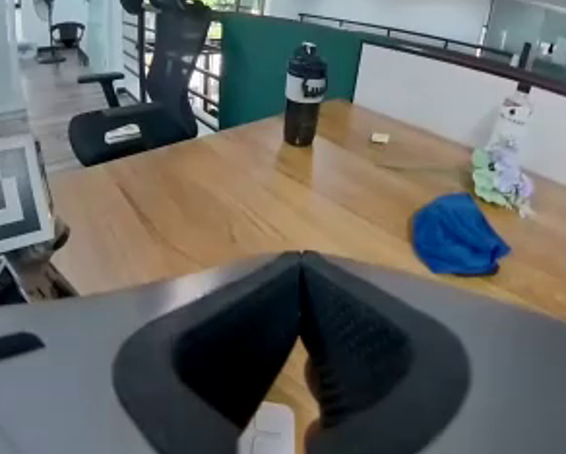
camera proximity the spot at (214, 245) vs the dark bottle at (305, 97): spot at (214, 245)
